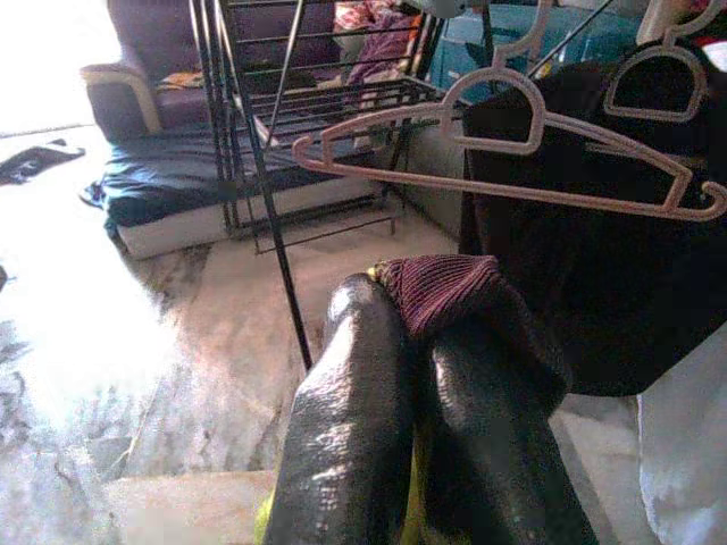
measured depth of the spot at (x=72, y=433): 0.907 m
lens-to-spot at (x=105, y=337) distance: 1.115 m
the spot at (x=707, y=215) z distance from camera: 0.339 m
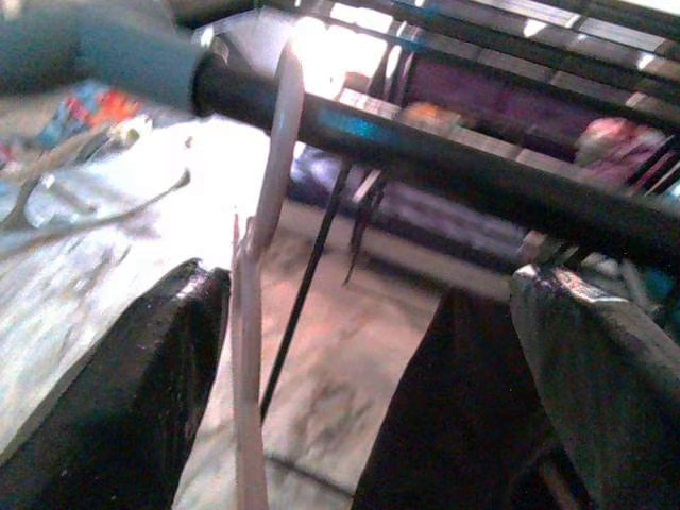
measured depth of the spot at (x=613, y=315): 0.072 m
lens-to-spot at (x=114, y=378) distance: 0.060 m
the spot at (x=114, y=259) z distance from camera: 1.140 m
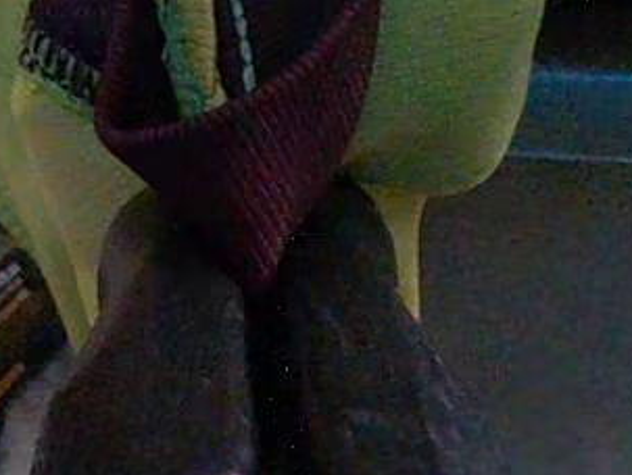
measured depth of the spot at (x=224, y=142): 0.066 m
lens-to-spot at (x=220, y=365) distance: 0.062 m
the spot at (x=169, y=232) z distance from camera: 0.071 m
